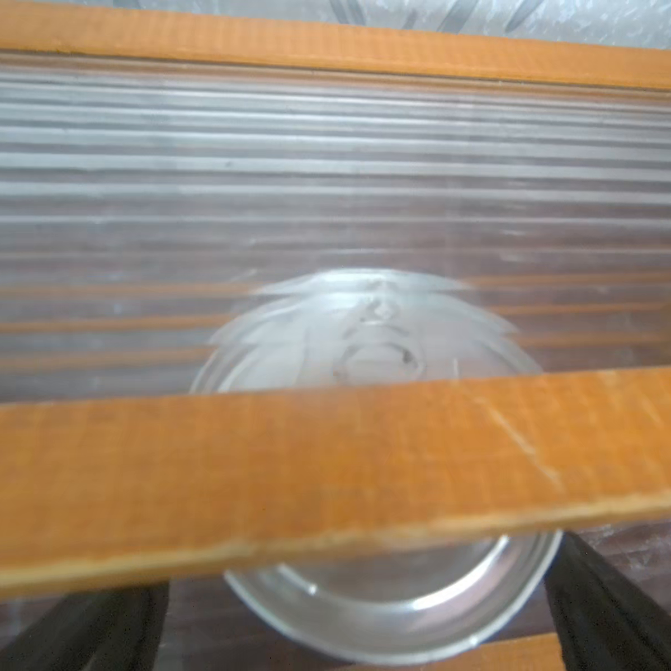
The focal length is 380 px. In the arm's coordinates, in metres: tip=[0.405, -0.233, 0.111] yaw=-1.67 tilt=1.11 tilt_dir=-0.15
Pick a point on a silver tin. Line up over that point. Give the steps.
Silver tin: pixel (350, 604)
Where the gripper would land: (353, 546)
Gap right in the picture ≈ -0.005 m
Gap up in the picture ≈ -0.013 m
Picture right, in the arm's axes = (cos(yaw), sin(yaw)) = (cos(-1.67), sin(-1.67)) = (-0.099, -0.995)
Picture up, in the arm's axes = (-sin(yaw), cos(yaw)) = (0.995, -0.099)
Move = gap right × picture right + gap up × picture up = -0.005 × (-0.099, -0.995) + (-0.013) × (0.995, -0.099) = (-0.012, 0.006) m
Target = tip + move = (0.405, -0.233) + (-0.012, 0.006) = (0.393, -0.227) m
Distance to move = √((-0.012)² + 0.006²) = 0.013 m
Lined up to begin with (within 0.02 m)? 0.013 < 0.02, so yes
